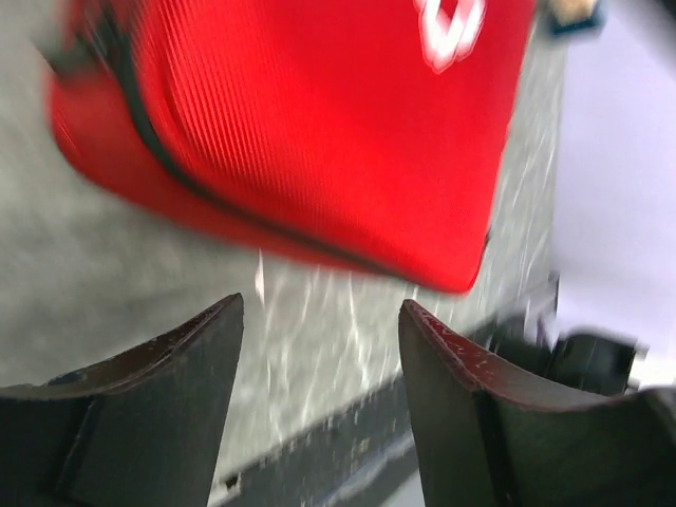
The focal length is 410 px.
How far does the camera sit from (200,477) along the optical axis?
0.104 meters

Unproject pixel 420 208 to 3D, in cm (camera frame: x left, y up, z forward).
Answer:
(-3.8, 2.1, 18.6)

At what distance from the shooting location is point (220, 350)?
0.391ft

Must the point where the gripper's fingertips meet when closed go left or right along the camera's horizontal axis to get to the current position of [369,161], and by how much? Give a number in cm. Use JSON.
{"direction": "right", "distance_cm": 1.8}

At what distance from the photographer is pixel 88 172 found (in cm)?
16.8

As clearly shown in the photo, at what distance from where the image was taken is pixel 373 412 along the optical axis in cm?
35.3

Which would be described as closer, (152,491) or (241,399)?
(152,491)

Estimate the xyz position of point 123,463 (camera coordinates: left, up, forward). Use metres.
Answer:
(0.035, -0.034, 0.067)

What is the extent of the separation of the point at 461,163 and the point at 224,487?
22.9 cm

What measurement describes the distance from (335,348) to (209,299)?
116 mm

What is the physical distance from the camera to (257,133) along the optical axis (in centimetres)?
12.3

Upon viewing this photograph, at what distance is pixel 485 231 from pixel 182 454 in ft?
0.655

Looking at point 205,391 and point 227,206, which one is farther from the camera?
point 227,206

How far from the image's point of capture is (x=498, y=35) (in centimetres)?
21.7

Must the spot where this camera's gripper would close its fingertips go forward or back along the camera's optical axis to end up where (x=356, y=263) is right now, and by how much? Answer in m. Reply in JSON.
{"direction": "forward", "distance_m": 0.027}

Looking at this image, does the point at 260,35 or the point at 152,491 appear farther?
the point at 260,35

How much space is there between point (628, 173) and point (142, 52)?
0.727m

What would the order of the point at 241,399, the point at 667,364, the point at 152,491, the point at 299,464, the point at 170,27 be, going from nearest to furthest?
the point at 152,491, the point at 170,27, the point at 241,399, the point at 299,464, the point at 667,364

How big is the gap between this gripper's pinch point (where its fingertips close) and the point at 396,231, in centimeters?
4.9

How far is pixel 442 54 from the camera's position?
0.182m

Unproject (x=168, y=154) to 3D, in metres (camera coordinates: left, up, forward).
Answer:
(0.046, 0.028, 0.113)

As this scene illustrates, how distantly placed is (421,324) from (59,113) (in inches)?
6.05

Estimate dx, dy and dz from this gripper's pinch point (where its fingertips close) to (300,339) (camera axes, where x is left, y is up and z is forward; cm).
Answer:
(1.8, -3.8, 12.9)

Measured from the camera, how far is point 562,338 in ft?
1.557

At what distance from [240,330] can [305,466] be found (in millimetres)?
198

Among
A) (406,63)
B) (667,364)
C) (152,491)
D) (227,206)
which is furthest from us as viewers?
(667,364)

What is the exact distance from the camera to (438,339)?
3.96 inches
